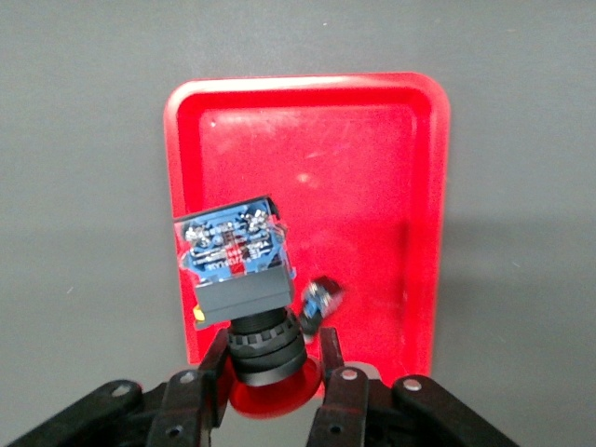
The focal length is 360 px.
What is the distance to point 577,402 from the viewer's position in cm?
39.1

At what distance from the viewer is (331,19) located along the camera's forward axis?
0.33 meters

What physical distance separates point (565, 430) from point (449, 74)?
1.336 feet

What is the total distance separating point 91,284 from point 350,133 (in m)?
0.35

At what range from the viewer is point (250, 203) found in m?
0.12

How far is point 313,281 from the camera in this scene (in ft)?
1.22

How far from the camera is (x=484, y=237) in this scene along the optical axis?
0.36 metres

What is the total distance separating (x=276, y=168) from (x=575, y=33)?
11.56 inches

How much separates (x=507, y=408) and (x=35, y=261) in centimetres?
57.4

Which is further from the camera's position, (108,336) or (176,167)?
(108,336)

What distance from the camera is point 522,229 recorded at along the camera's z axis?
357 mm

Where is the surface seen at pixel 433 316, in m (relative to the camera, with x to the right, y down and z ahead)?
(0.134, 0.090, 0.363)

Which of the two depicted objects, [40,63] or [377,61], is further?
[40,63]

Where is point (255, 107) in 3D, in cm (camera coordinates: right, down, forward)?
(-4.5, -11.9, 35.8)

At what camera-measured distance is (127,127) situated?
378 mm

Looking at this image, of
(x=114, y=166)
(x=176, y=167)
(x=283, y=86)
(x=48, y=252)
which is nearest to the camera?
(x=283, y=86)

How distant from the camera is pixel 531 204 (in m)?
0.35

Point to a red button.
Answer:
[244, 280]
